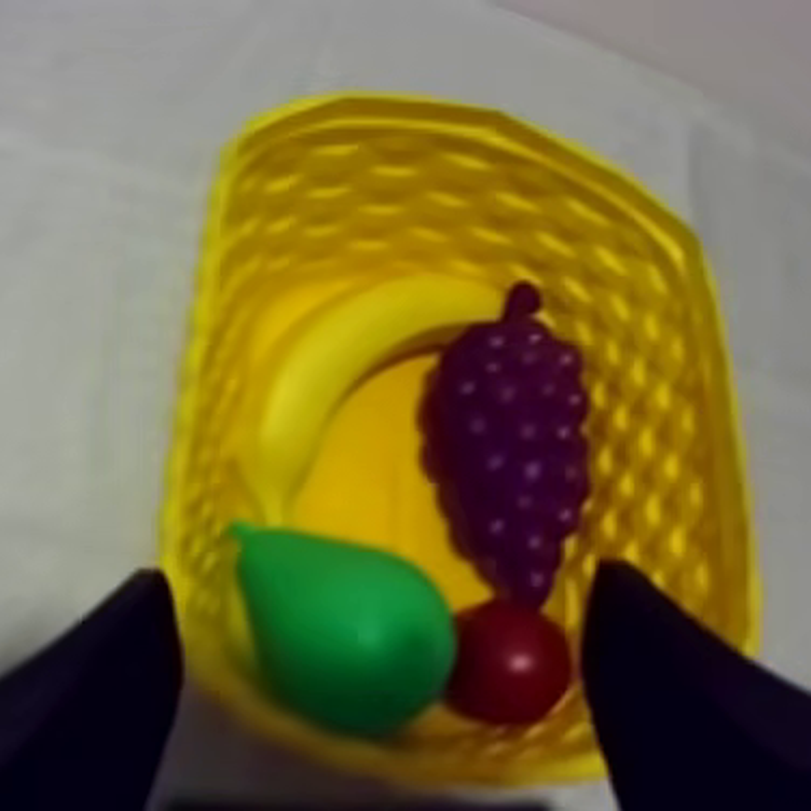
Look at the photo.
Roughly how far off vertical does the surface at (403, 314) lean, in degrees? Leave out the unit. 67
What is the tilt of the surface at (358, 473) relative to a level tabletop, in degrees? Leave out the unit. 2
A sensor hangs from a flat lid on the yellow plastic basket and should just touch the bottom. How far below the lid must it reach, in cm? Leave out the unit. 10.5
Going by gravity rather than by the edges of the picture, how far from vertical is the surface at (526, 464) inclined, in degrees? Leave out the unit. 70
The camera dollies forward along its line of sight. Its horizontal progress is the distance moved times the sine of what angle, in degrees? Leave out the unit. 29
